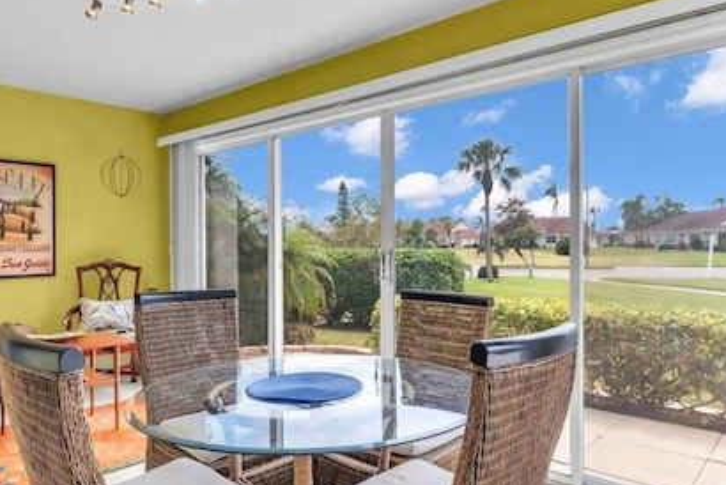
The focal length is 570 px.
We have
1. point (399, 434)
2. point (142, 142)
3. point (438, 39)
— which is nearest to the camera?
point (399, 434)

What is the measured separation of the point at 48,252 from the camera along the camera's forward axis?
474 centimetres

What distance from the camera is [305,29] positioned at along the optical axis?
3301 mm

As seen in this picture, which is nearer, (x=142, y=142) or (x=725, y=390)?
(x=725, y=390)

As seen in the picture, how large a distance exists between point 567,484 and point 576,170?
1532 millimetres

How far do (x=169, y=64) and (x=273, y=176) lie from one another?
1124 millimetres

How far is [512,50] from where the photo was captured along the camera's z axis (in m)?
2.77

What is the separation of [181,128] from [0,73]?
4.86 feet

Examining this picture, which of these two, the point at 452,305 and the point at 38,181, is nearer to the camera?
the point at 452,305

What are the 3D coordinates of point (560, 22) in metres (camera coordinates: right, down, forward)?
(0.93, -1.05, 2.65)

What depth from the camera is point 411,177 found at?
3569mm

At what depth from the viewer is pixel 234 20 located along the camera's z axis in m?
3.17

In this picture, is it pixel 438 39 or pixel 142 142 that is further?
pixel 142 142

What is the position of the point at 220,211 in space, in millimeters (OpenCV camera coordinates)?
(-1295, -288, 5157)

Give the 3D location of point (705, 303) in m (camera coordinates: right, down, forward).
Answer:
(1.49, 0.26, 2.47)

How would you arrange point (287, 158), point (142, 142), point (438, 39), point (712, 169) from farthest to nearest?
point (142, 142) > point (287, 158) > point (438, 39) > point (712, 169)

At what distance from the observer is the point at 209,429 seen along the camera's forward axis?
5.62 ft

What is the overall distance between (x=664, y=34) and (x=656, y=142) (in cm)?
49

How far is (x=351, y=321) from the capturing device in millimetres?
4067

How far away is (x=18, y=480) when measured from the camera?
2976 mm

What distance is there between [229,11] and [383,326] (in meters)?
2.05

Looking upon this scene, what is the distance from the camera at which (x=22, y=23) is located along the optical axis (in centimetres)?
319

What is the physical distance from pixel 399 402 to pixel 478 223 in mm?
1556
